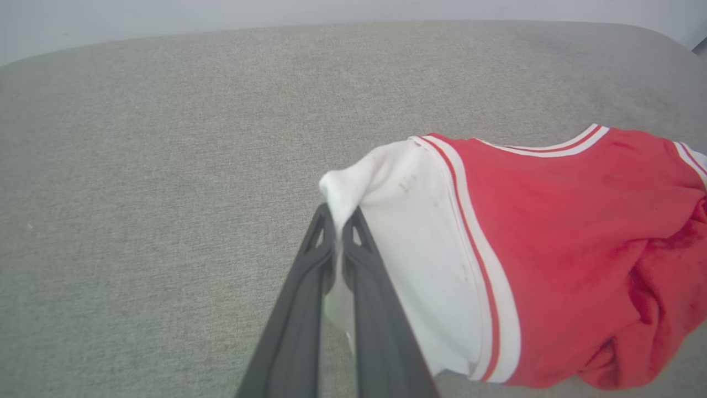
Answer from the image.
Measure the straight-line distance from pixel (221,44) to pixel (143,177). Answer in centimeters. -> about 19.8 cm
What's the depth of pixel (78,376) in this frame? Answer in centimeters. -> about 14.6 cm
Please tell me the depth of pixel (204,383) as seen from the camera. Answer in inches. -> about 5.9 in
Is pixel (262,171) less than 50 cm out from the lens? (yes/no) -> yes
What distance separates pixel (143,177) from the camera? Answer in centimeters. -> about 20.9 cm
